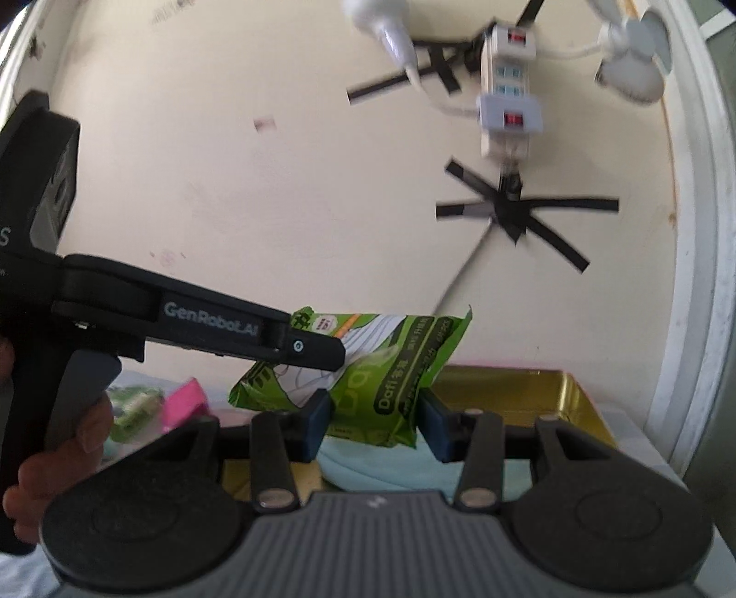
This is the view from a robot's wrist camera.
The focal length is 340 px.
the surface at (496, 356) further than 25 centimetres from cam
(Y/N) Y
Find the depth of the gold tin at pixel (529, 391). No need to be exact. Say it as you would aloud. Thirty-eight centimetres
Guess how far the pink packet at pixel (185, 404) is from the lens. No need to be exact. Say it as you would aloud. Thirty-six centimetres
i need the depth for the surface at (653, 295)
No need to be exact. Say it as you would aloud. Thirty-five centimetres
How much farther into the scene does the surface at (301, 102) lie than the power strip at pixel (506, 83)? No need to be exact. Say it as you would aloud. Nine centimetres
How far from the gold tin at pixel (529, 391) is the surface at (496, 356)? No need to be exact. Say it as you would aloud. Six centimetres
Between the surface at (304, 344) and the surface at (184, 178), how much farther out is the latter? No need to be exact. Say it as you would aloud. Thirty-one centimetres
